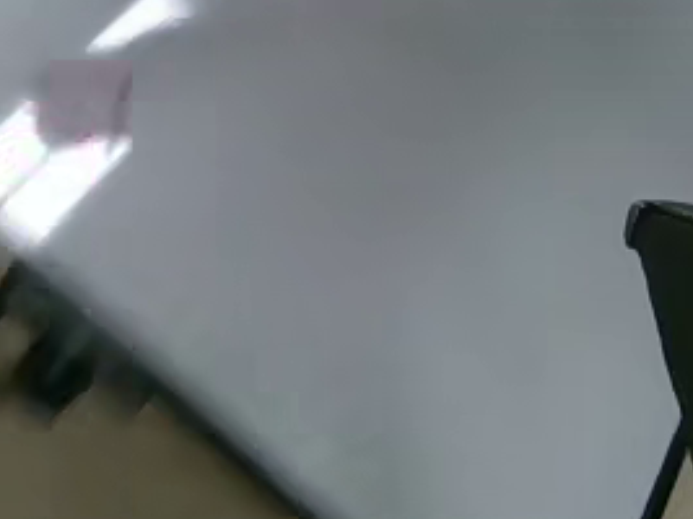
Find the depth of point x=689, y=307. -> 4.0 inches
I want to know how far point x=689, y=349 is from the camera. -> 4.0 inches
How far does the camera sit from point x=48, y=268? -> 7.8 inches
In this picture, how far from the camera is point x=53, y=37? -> 8.3 inches
